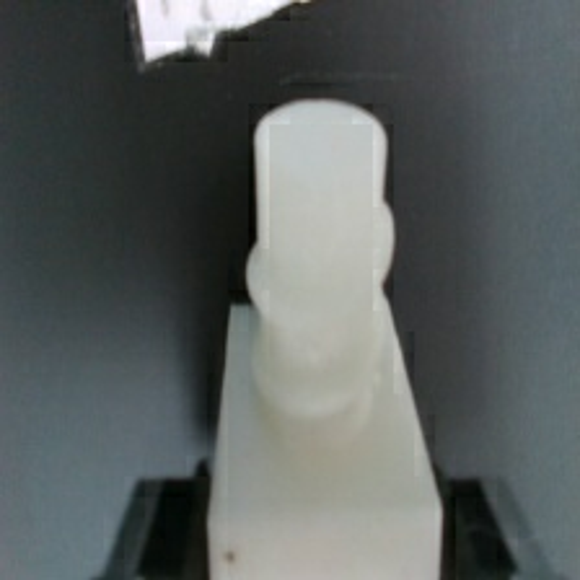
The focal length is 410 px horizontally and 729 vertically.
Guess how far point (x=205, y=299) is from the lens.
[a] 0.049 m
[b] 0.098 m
[b] 0.098 m
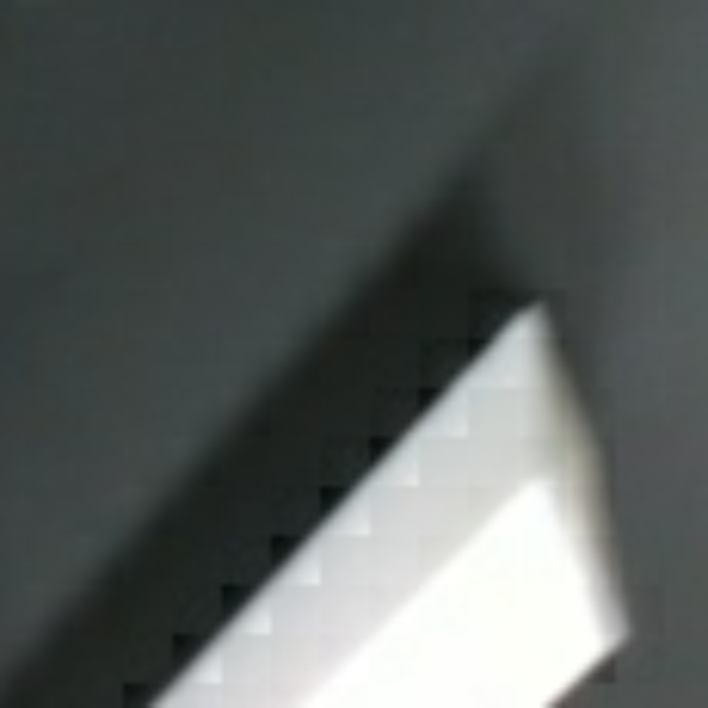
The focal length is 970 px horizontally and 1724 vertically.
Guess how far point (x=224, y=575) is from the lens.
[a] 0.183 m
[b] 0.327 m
[a] 0.183 m
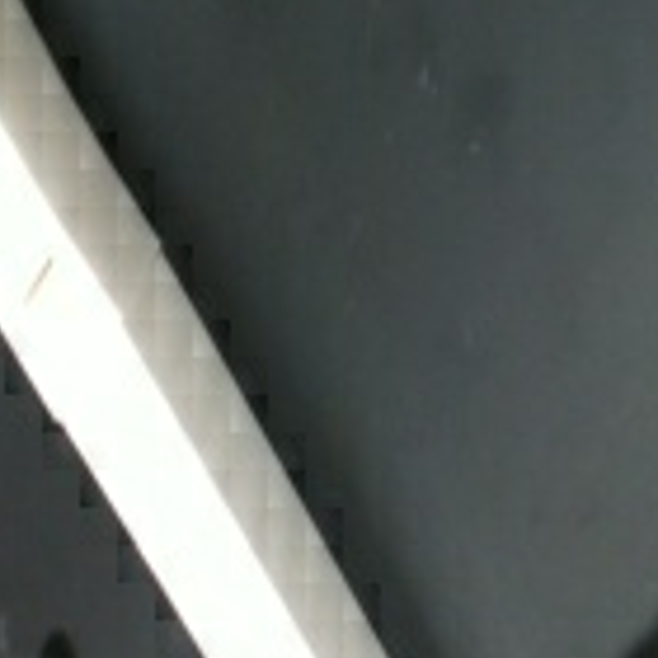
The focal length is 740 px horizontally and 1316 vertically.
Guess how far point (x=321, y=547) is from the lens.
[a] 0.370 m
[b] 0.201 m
[b] 0.201 m
